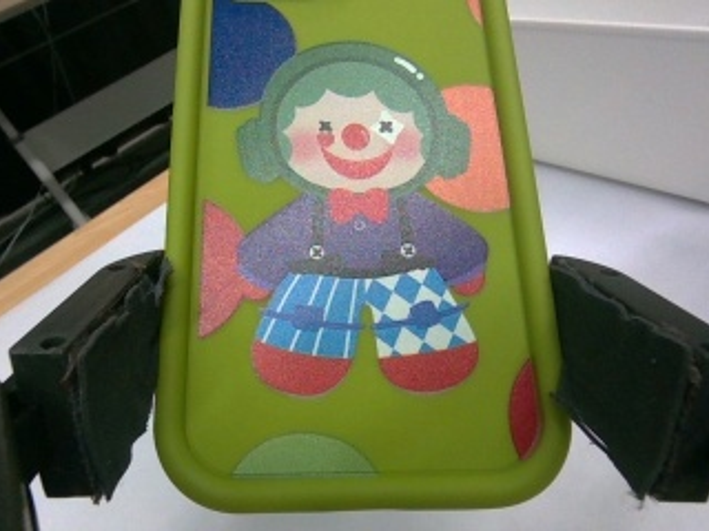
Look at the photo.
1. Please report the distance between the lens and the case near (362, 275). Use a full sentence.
The camera sees the case near (362, 275) at a depth of 8.6 centimeters.
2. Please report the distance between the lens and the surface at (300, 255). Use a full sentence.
The camera sees the surface at (300, 255) at a depth of 8.6 centimeters.
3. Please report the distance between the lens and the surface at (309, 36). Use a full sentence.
The camera sees the surface at (309, 36) at a depth of 9.9 centimeters.
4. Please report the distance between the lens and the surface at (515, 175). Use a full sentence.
The camera sees the surface at (515, 175) at a depth of 9.3 centimeters.
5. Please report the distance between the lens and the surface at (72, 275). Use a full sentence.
The camera sees the surface at (72, 275) at a depth of 36.7 centimeters.
